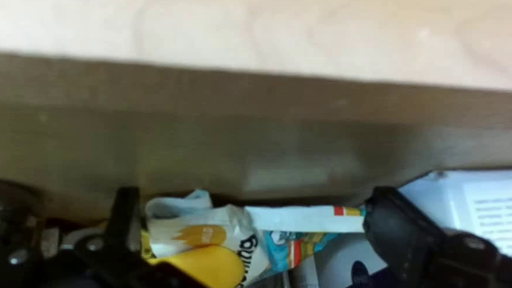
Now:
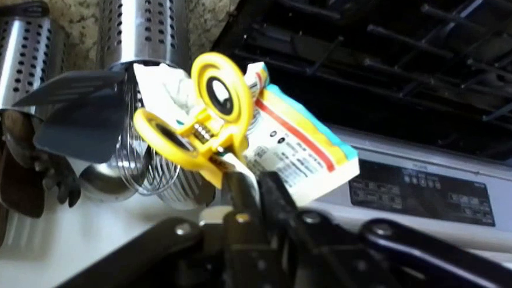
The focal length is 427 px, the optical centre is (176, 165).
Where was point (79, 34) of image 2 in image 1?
out of view
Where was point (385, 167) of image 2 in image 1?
out of view
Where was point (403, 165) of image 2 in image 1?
out of view
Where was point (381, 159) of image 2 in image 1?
out of view
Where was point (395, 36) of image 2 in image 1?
out of view
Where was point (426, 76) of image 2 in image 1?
out of view
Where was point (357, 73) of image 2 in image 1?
out of view
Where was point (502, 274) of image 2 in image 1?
on the gripper
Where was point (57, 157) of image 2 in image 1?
out of view
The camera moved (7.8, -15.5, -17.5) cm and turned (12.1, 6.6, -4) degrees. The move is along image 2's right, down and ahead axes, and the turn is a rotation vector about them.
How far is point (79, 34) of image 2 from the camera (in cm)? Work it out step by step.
Match in image 1: out of view, so can't triangulate
Estimated depth ≈ 66.3 cm
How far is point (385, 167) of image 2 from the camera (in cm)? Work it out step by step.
Match in image 1: out of view, so can't triangulate
Estimated depth ≈ 70.7 cm
